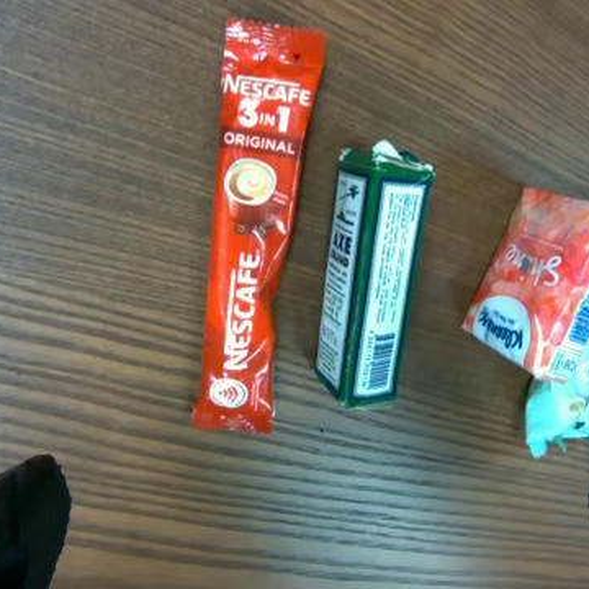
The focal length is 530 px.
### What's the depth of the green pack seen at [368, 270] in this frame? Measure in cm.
It's about 19.1 centimeters away.

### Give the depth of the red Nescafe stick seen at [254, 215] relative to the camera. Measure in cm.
Roughly 19.2 centimeters.

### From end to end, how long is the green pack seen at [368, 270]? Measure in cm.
It comes to about 10.1 centimeters.

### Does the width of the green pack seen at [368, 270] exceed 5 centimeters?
no

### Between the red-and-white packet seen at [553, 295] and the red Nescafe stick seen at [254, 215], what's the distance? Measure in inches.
Estimated: 4.8 inches.

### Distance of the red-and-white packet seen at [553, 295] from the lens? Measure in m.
Somewhere near 0.213 meters.

